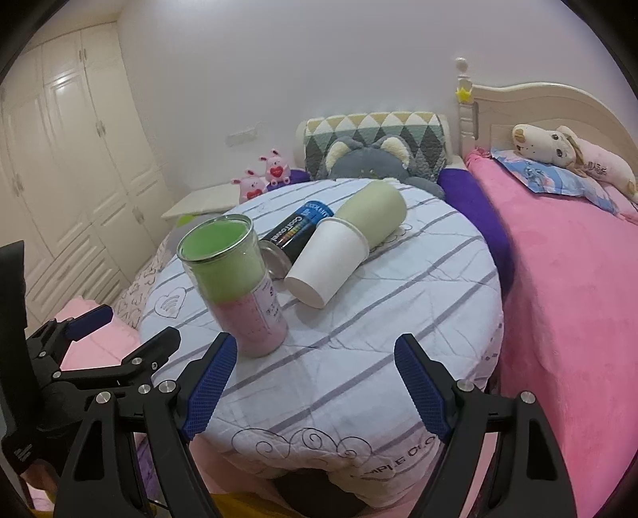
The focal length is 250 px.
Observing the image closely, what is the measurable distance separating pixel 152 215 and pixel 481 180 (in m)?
2.29

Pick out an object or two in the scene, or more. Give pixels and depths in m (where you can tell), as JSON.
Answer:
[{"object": "bed", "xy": [578, 279]}, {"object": "upright cup", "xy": [235, 287], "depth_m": 0.188}]

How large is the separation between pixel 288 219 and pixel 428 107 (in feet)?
3.71

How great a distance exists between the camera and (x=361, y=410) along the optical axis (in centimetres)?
18.1

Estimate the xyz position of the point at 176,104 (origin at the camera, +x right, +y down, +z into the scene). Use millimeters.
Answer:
(-991, -1213, 1256)

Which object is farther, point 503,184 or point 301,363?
point 503,184

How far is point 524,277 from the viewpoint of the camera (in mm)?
443

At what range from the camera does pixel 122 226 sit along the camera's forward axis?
147.1 centimetres

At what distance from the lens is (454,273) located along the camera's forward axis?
0.27 meters

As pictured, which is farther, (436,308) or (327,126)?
(327,126)

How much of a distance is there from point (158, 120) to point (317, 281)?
2.06 meters

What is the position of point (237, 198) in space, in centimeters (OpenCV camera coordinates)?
(-44.8, -43.6, 134.7)

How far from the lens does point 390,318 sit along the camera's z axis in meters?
0.24

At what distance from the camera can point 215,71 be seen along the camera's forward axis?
1039 mm

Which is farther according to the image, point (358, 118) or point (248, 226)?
point (358, 118)

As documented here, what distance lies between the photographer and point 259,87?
108.9 cm

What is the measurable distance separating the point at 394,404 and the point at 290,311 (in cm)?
15.7

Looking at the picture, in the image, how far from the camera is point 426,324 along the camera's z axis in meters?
0.23
